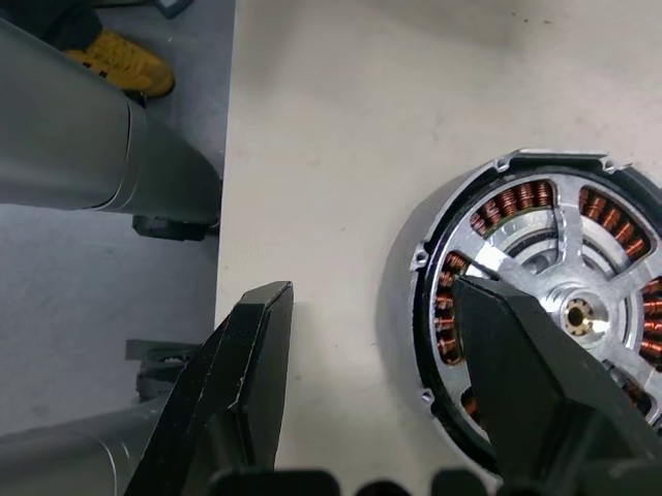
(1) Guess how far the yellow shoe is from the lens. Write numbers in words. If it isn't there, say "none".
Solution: seventy centimetres
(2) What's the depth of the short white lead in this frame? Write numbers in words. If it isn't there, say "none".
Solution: none
